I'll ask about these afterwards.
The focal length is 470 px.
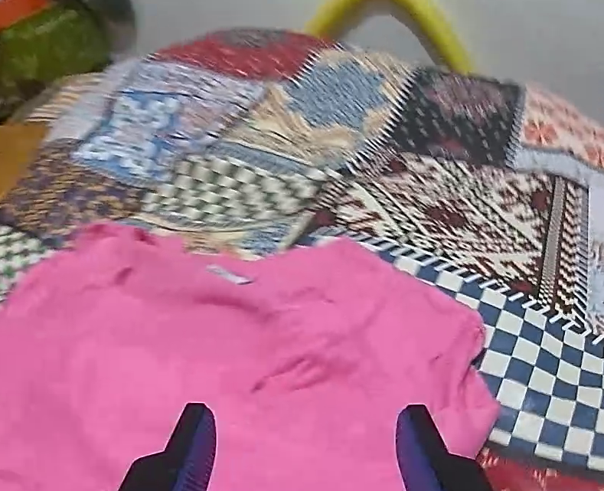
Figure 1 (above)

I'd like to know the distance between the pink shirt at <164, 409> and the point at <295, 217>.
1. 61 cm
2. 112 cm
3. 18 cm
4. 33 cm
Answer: 3.
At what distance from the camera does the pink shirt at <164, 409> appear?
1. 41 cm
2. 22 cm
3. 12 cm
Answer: 2.
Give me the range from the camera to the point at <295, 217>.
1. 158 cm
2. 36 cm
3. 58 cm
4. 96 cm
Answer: 2.
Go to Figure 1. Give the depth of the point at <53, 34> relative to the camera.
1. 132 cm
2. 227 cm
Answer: 1.
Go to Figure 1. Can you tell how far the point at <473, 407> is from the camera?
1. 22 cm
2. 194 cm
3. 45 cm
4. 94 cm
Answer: 1.
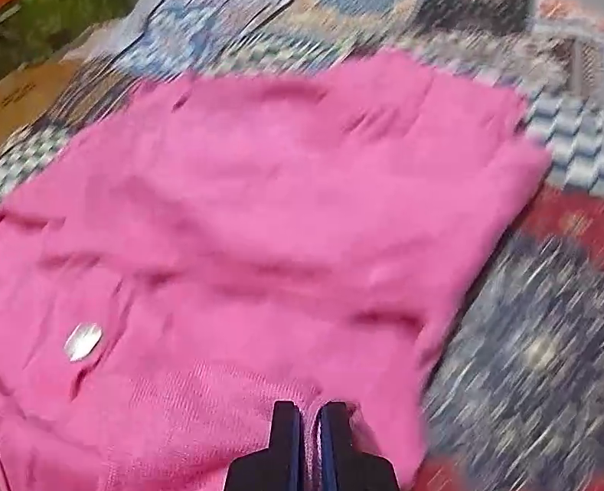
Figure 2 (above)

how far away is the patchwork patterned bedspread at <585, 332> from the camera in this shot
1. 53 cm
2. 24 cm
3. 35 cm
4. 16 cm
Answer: 4.
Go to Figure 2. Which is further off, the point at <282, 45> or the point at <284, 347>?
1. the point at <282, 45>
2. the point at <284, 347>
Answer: 1.
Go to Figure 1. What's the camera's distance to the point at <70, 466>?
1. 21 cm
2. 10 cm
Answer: 1.
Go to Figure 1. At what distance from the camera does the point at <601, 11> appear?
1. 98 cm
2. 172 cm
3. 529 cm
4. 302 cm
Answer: 1.
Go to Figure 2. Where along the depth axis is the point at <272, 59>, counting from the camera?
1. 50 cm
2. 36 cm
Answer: 1.
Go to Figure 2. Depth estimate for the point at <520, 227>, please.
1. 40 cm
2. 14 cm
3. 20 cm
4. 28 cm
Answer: 3.
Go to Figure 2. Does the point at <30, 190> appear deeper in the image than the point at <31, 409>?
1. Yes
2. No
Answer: 1.
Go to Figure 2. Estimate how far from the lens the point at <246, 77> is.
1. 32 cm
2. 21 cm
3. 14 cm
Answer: 1.
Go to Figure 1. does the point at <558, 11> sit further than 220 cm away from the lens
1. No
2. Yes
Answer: 1.
